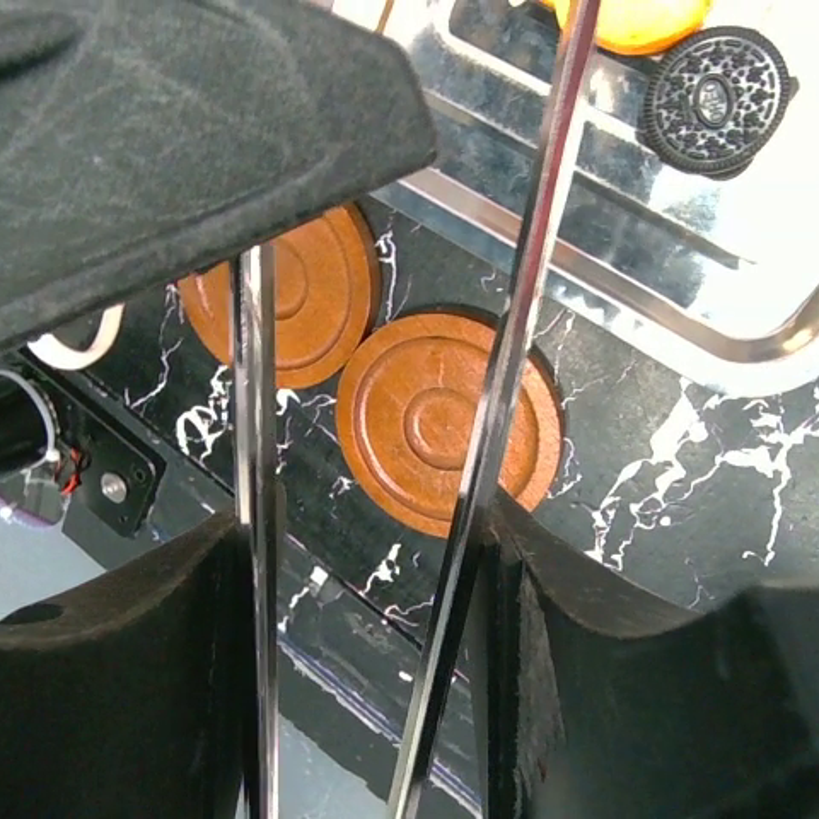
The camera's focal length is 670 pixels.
Where is the silver steel tray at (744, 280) left-right relative to the gripper fingers, and how far? Round it. Spell it out.
right by fourteen centimetres
What advance is still needed to bring the fingertips level with the silver steel tray? Round it. Spell it out.
eleven centimetres
